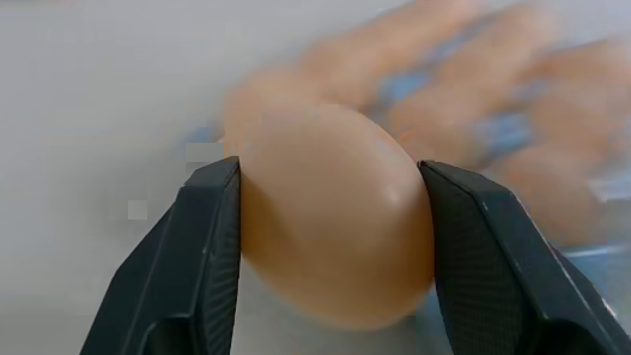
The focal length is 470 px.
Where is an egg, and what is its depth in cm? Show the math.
Pixel: (337, 208)
Opposite edges: (334, 104), (338, 327)
Size in pixels = √((338 - 334)² + (327 - 104)²) = 223 px
True size ≈ 4.5 cm
Depth = focal length · true size / size in pixels = 470 · 4.5 / 223 = 9.5 cm
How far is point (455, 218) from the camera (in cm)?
8.2
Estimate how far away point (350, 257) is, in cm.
8.6
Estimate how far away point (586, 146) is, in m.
0.178
